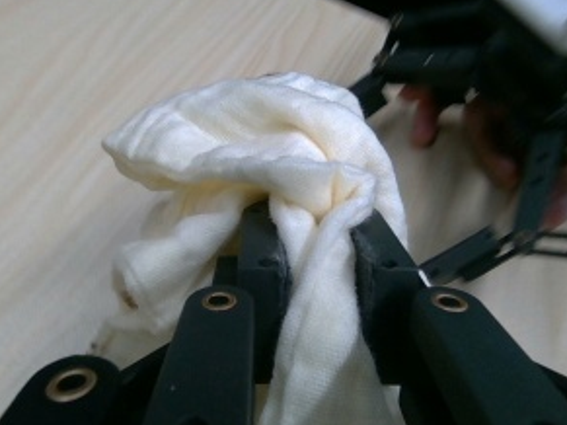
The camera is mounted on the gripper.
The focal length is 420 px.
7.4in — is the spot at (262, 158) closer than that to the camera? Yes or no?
Yes
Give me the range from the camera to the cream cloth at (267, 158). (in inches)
3.8in
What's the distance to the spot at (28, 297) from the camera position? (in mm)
163mm
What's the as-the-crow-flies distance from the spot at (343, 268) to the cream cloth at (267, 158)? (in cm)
2.9cm
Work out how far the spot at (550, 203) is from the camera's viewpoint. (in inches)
7.1in
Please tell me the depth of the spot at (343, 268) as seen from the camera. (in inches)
3.4in
